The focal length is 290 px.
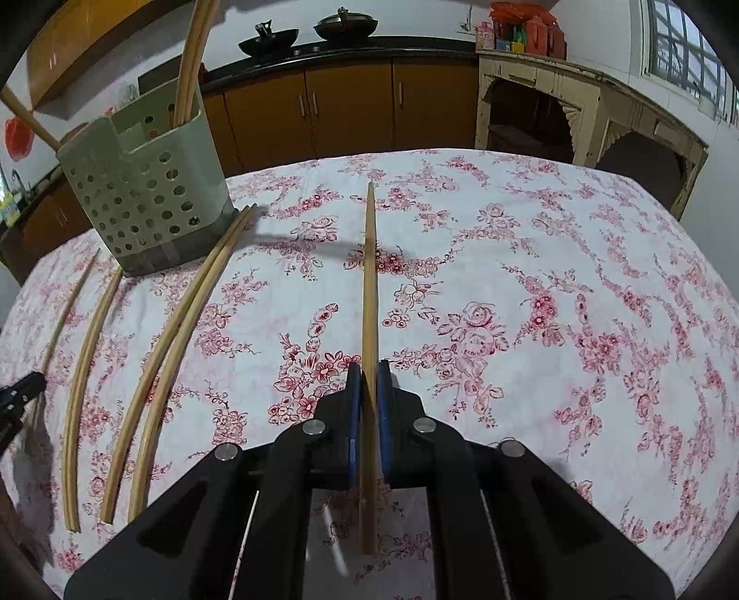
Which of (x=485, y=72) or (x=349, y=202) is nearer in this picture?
(x=349, y=202)

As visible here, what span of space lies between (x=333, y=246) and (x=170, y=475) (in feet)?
0.579

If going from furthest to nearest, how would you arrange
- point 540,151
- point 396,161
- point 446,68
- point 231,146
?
point 231,146 → point 446,68 → point 540,151 → point 396,161

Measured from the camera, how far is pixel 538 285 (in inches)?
6.35

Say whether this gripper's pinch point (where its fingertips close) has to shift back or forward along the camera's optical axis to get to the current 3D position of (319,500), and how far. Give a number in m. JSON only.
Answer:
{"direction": "back", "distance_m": 0.036}

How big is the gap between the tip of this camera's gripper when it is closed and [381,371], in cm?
2.3

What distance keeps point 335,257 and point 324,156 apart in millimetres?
1257

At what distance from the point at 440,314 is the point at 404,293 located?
0.024 metres

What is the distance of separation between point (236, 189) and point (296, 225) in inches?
4.96

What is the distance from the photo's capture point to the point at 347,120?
1.109m

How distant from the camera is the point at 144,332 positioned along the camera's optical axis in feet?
0.506

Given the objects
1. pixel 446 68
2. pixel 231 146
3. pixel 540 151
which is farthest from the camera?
pixel 231 146

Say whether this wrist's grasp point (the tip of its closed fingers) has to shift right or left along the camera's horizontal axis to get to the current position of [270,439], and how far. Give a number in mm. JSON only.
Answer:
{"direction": "left", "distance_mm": 45}

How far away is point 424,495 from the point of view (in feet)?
0.305

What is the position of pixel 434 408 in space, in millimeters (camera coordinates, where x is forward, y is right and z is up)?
(118, 29, -48)

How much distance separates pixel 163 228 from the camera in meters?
0.174

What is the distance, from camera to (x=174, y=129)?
12.7cm

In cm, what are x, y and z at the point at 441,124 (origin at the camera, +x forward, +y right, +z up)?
(115.0, 34.8, 84.0)

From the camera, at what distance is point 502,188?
0.811 feet

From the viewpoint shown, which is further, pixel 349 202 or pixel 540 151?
pixel 540 151

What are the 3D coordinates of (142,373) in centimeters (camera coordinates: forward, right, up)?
(13.3, -14.3, -4.7)

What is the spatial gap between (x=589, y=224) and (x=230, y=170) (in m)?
1.463

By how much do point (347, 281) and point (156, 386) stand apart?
13.6 cm

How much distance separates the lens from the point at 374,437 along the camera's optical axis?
108 millimetres

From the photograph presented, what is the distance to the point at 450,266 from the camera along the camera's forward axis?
0.176 meters

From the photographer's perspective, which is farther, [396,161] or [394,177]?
[396,161]

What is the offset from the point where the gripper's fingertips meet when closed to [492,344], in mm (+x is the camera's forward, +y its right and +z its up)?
(8, 63, 14)
